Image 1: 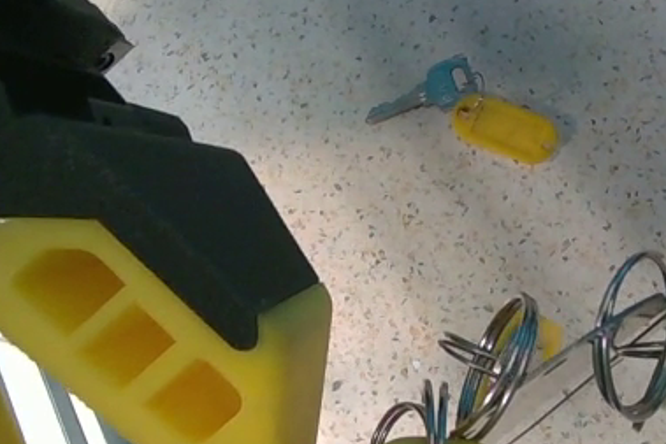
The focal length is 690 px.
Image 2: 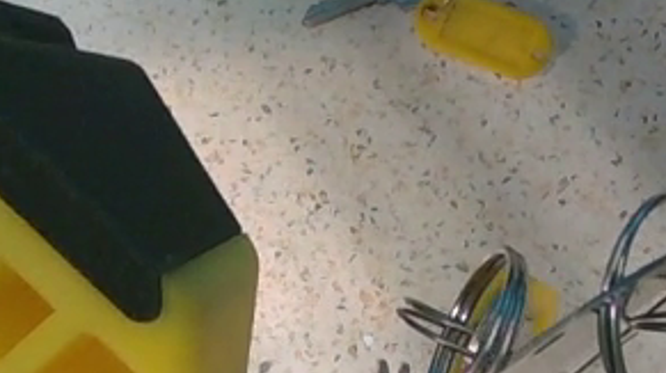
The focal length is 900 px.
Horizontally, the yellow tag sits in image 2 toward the right.
